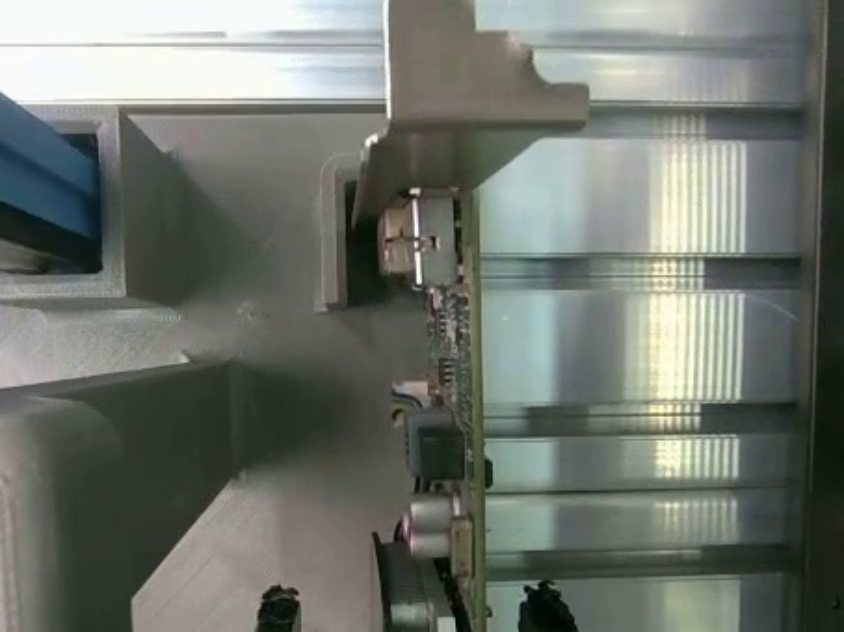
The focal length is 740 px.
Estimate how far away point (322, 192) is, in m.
0.15
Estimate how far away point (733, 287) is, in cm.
19.5
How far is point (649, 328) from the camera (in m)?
0.20
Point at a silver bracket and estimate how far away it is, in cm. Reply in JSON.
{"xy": [469, 103], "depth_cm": 6.7}
